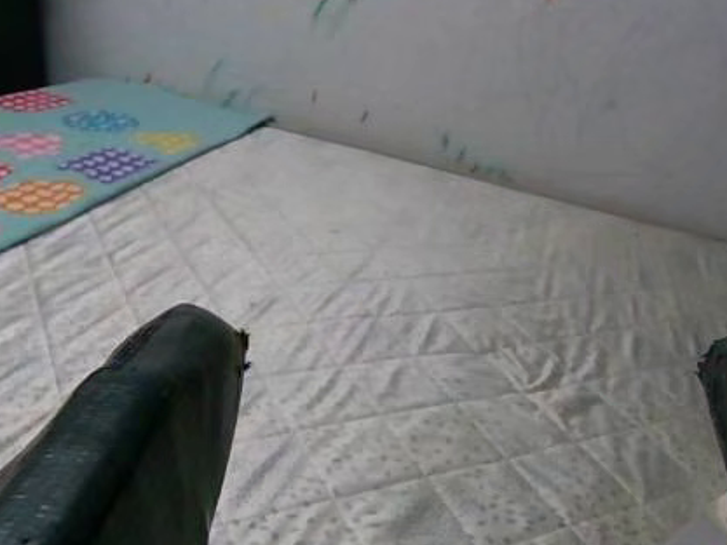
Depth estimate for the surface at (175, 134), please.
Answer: About 139.7 centimetres.
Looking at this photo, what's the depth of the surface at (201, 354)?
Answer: Roughly 8.5 centimetres.
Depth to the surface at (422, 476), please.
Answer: 66.2 centimetres or so.
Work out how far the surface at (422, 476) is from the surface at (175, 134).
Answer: Best guess: 95.1 centimetres.
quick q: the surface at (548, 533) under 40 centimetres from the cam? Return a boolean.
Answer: False
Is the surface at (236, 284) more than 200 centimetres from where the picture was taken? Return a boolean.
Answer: False
